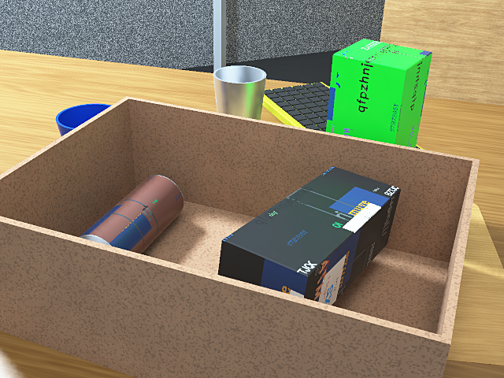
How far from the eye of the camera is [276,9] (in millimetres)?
3396

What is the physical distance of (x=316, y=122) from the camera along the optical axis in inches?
35.04

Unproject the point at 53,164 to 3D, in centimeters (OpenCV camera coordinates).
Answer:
(-18.8, -2.3, 57.6)

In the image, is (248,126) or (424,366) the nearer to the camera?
(424,366)

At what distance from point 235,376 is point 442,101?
0.73 metres

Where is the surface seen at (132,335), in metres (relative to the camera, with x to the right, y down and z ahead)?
(-0.091, 0.111, 0.461)

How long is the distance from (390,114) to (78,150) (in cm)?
31.2

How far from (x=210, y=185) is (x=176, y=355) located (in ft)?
0.89

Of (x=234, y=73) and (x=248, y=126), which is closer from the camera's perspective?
(x=248, y=126)

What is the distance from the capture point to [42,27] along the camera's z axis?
292.9cm

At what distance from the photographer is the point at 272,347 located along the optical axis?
412mm

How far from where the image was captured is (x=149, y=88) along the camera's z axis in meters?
1.04

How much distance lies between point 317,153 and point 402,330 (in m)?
0.28

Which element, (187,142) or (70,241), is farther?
(187,142)

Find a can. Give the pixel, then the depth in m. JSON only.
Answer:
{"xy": [138, 216], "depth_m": 0.596}

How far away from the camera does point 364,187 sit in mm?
567

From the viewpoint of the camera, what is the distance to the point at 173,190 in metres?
0.65

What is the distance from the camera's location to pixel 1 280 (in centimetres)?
49.2
